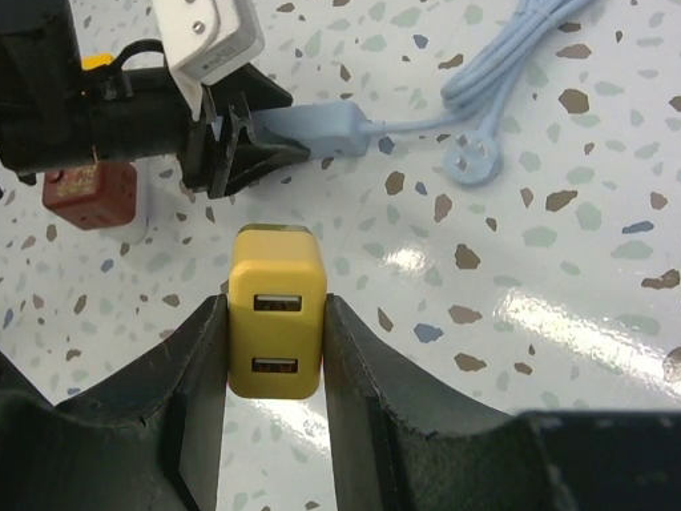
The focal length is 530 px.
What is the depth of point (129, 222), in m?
0.49
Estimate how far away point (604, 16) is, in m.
0.35
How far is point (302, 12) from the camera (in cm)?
47.7
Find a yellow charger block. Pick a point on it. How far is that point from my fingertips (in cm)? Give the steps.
Where the fingertips would meet: pixel (275, 308), depth ~ 14.9 cm
Yellow charger block: pixel (277, 280), depth ~ 13.6 cm
Ahead = object depth - fingertip depth = 13.6 - 14.9 = -1.3 cm
Right of the fingertips ~ 0.1 cm
Down from the fingertips ~ -0.9 cm
Distance = sqrt(ahead**2 + right**2 + down**2) = sqrt((-1.3)**2 + 0.1**2 + (-0.9)**2) = 1.6 cm
